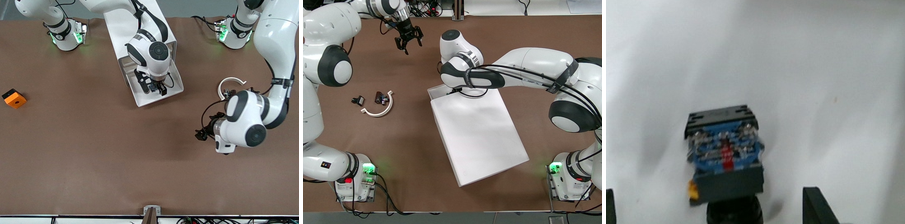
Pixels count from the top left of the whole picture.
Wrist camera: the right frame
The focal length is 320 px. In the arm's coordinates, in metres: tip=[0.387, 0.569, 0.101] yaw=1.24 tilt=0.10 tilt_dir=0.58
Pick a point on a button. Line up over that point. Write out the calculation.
Button: at (724, 163)
Where the gripper would land: (708, 193)
Offset right in the picture ≈ 0.007 m
Offset up in the picture ≈ 0.022 m
Picture right, in the arm's axes = (cos(yaw), sin(yaw)) = (cos(1.24), sin(1.24)) = (0.325, 0.946)
Picture up, in the arm's axes = (-sin(yaw), cos(yaw)) = (-0.946, 0.325)
Move = offset right × picture right + offset up × picture up = 0.007 × (0.325, 0.946) + 0.022 × (-0.946, 0.325) = (-0.019, 0.014) m
Goal = tip + move = (0.387, 0.569) + (-0.019, 0.014) = (0.368, 0.583) m
Length of the move = √((-0.019)² + 0.014²) = 0.024 m
Lined up to begin with (within 0.02 m)? 0.024 ≥ 0.02, so no
